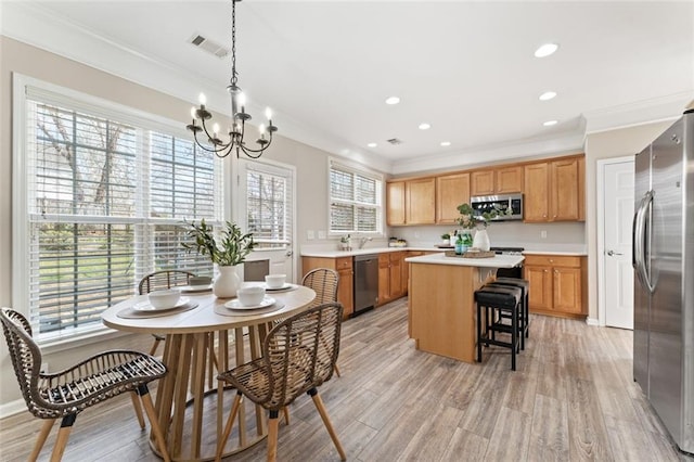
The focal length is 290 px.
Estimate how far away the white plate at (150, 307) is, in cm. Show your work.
Edge pixels: (133, 306), (190, 302)
Actual size ≈ 33.0 cm
Size in pixels = √((190 - 133)² + (306 - 302)²) = 57 px
Distance = focal length · actual size / size in pixels = 290 · 33.0 / 57 = 167.9 cm
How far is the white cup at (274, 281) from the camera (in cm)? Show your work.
Edge pixels: (265, 281), (285, 281)
Actual size ≈ 15.2 cm
Size in pixels = 285 - 265 = 20 px
Distance = focal length · actual size / size in pixels = 290 · 15.2 / 20 = 220.4 cm
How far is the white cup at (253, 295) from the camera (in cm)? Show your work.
Edge pixels: (237, 296), (264, 296)
Actual size ≈ 15.1 cm
Size in pixels = 264 - 237 = 27 px
Distance = focal length · actual size / size in pixels = 290 · 15.1 / 27 = 162.2 cm
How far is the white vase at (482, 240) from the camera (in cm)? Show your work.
Edge pixels: (482, 229), (482, 251)
Actual size ≈ 24.0 cm
Size in pixels = 251 - 229 = 22 px
Distance = focal length · actual size / size in pixels = 290 · 24.0 / 22 = 316.4 cm
